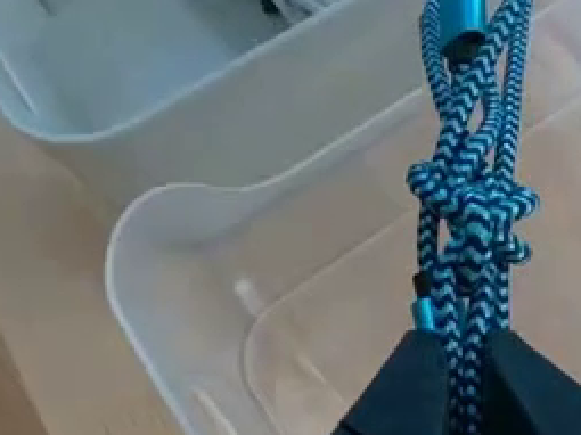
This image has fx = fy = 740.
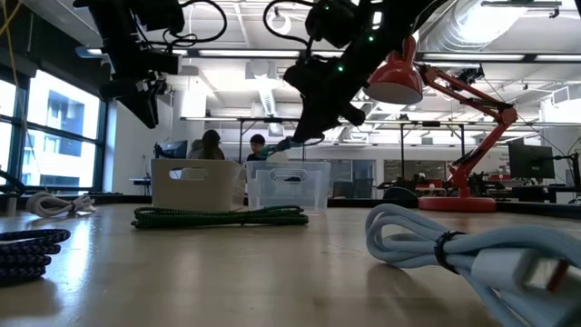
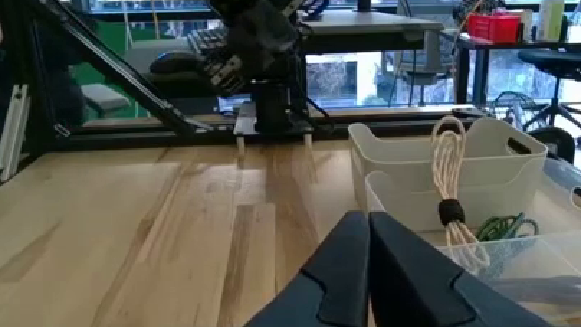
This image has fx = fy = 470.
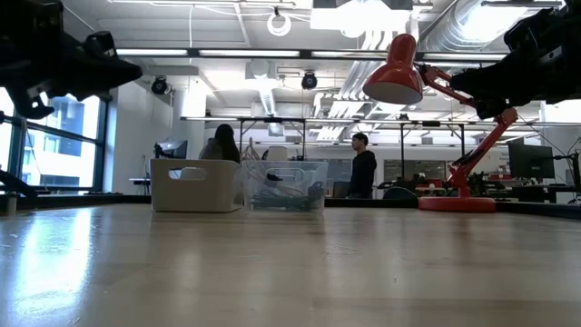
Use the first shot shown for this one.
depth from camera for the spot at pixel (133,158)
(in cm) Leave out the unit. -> 19.5
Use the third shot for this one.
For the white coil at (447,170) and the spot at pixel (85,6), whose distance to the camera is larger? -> spot at pixel (85,6)
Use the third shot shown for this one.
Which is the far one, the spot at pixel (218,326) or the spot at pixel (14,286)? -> spot at pixel (14,286)
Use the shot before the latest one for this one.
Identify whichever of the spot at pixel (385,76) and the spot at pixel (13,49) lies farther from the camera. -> spot at pixel (385,76)
